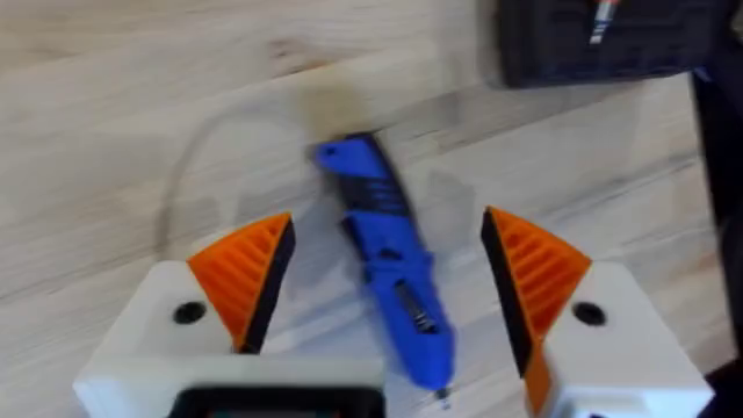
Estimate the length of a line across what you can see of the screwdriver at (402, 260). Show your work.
Actual size ≈ 4.9 cm
Edge pixels: (364, 275), (427, 251)
Size in the image = √((427 − 364)² + (275 − 251)²) = 67 px
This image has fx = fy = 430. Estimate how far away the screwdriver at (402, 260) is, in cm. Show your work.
Distance = focal length × actual size / size in the image = 430 × 4.9 / 67 = 31.4 cm
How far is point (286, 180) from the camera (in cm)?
31.8
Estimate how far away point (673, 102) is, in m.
0.42
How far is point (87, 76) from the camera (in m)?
0.28
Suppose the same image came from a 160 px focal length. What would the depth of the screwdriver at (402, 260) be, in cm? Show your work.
Distance = focal length × actual size / size in the image = 160 × 4.9 / 67 = 11.7 cm
